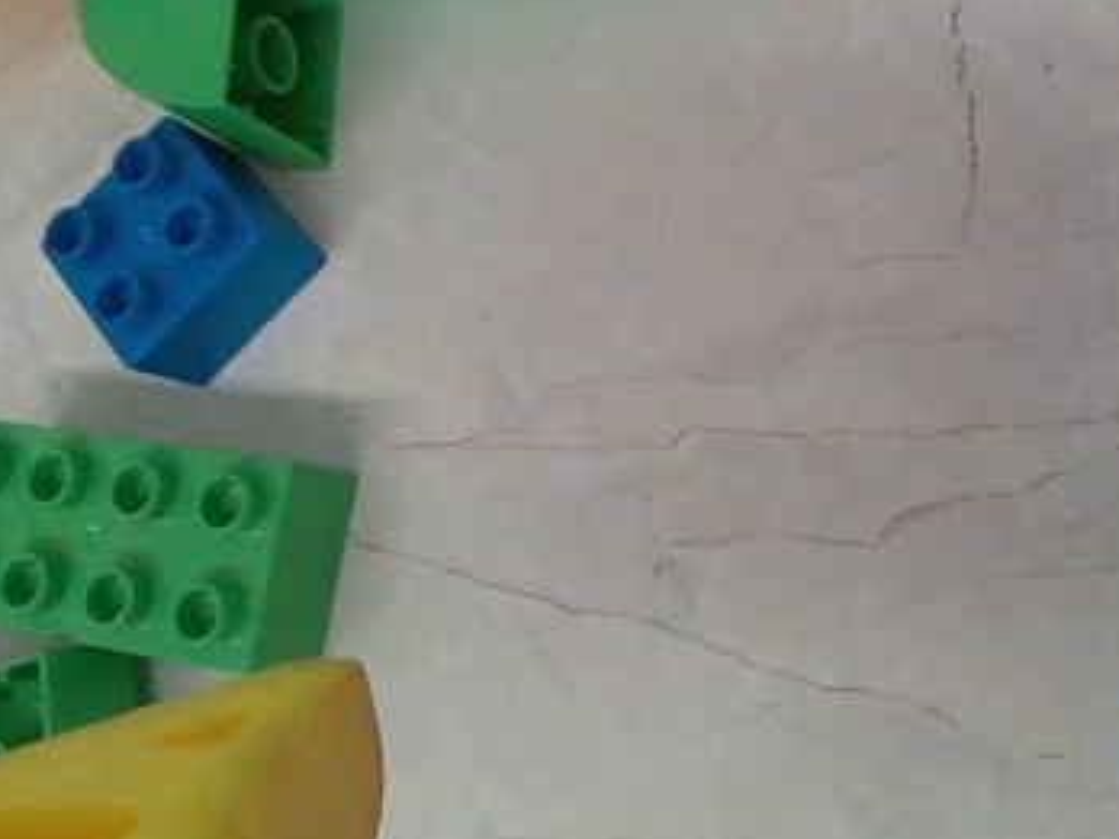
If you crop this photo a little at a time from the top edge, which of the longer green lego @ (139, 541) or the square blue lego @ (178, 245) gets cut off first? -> The square blue lego
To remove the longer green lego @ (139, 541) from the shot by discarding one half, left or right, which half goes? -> Left
